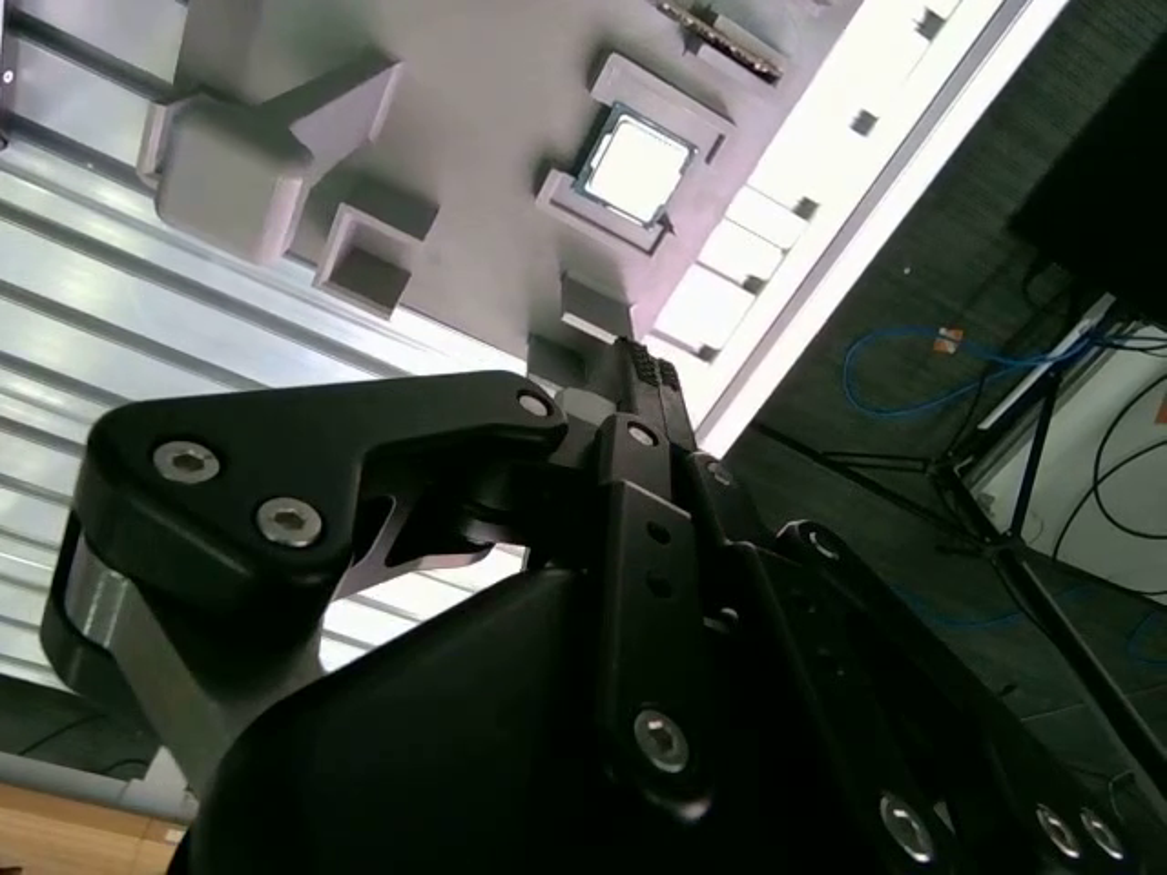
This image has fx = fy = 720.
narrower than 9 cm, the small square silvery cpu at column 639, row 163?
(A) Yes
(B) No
(A) Yes
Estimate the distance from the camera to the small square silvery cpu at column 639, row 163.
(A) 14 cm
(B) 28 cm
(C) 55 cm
(B) 28 cm
